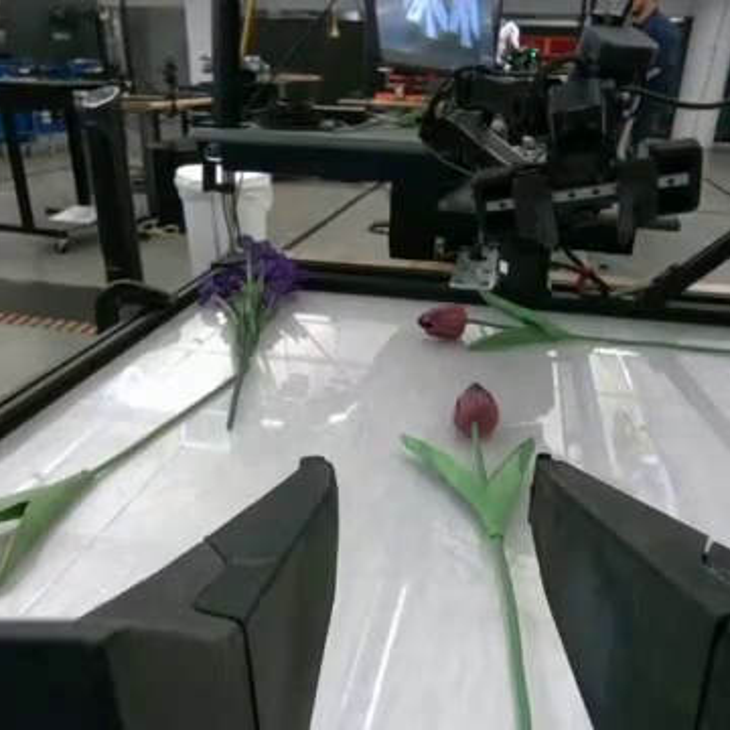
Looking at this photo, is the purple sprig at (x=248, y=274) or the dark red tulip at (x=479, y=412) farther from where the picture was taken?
The purple sprig

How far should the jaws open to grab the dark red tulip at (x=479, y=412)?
About 3.7cm

